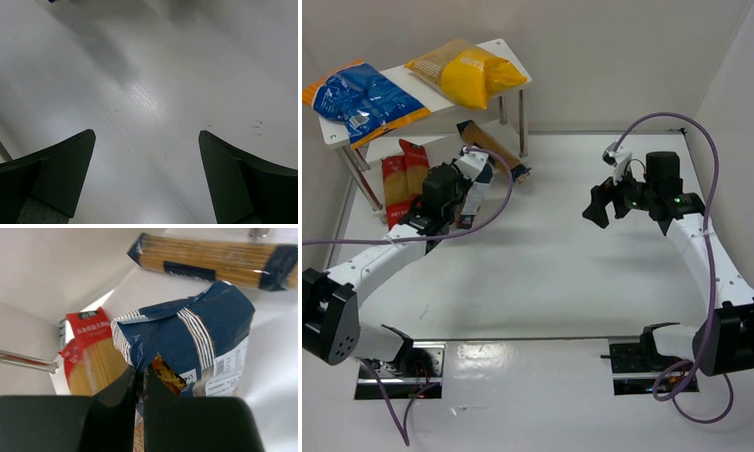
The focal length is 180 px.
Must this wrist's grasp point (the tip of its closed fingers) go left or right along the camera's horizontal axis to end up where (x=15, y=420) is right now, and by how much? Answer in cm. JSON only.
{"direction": "left", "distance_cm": 1.7}

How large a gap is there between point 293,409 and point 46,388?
0.552 metres

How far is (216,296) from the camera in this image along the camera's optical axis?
0.474 feet

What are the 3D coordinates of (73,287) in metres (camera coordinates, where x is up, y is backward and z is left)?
(0.156, -0.521, 0.215)

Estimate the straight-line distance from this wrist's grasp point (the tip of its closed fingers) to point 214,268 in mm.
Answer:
205

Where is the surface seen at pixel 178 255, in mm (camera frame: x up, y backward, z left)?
(147, -308, -50)

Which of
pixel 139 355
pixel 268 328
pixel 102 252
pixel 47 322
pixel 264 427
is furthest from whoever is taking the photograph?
pixel 47 322

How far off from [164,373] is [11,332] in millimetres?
527

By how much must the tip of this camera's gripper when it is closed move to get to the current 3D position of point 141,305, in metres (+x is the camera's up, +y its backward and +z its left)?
(0.088, -0.212, 0.009)

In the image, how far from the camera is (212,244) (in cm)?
28.5

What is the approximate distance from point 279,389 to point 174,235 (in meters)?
0.351

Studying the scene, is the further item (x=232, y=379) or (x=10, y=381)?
(x=10, y=381)

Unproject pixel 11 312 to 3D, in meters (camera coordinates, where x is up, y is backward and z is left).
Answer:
(0.083, -0.512, 0.389)

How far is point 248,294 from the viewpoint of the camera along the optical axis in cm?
33.1

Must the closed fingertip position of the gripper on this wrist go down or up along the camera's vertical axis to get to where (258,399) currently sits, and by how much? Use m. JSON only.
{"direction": "down", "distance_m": 0.069}

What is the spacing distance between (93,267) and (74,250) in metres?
0.063

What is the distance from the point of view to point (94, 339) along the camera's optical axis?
13.08 inches

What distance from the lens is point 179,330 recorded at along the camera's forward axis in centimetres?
13.0

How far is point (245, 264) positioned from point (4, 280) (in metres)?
0.528

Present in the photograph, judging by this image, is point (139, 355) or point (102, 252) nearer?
point (139, 355)

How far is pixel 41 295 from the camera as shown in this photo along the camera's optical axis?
513 mm

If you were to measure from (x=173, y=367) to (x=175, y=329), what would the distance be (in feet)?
0.086

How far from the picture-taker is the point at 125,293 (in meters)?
0.392

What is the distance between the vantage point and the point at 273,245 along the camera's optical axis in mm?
235

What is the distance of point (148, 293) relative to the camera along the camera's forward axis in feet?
1.188

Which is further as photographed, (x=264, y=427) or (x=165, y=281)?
(x=165, y=281)

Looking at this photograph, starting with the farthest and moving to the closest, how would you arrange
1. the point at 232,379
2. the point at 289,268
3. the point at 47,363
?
the point at 47,363
the point at 289,268
the point at 232,379
